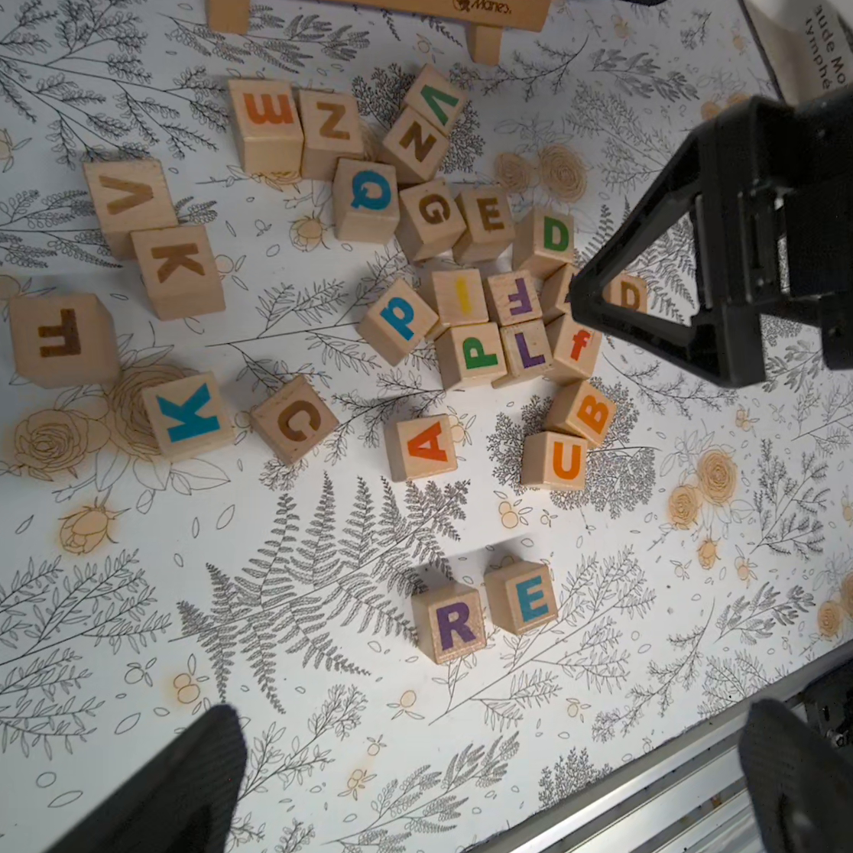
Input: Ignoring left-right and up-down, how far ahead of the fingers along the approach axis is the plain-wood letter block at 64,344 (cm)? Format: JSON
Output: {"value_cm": 14.1}
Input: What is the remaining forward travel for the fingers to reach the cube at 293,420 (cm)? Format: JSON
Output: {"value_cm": 15.8}
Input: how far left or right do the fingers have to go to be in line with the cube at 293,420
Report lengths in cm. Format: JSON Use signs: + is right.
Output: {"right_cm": -9.2}
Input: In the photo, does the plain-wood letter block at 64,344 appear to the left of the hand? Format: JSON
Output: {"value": true}
